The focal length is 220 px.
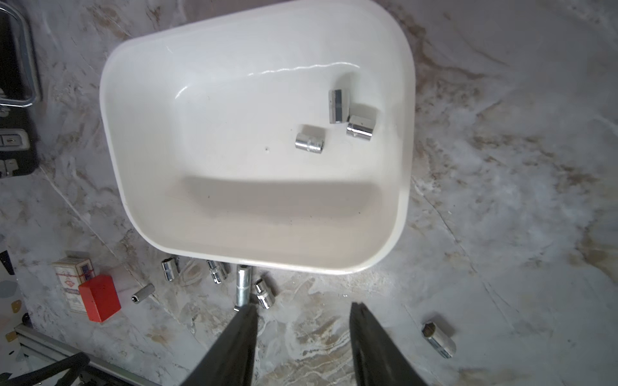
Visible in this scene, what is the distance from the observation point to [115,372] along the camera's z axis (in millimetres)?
410

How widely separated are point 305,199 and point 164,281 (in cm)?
25.2

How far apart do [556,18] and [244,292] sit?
13.60 inches

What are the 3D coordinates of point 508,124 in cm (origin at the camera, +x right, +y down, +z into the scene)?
(15.5, -4.8, 16.4)

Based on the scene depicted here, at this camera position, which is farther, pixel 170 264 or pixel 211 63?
pixel 170 264

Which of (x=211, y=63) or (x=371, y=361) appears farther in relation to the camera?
(x=211, y=63)

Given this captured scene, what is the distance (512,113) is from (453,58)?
5.9 centimetres

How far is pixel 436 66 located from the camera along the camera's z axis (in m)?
0.168

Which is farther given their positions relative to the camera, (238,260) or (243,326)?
(238,260)

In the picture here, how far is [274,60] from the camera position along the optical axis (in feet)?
0.632

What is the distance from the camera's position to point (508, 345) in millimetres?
200

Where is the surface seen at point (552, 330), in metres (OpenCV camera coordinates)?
(0.214, 0.112, 0.187)

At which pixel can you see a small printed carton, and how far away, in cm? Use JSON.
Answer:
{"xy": [73, 273], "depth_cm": 34.2}

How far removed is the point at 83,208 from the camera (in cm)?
32.8

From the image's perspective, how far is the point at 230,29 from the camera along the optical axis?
144 millimetres

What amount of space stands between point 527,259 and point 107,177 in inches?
18.83

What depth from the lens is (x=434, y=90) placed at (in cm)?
17.2

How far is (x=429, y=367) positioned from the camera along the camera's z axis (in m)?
0.228
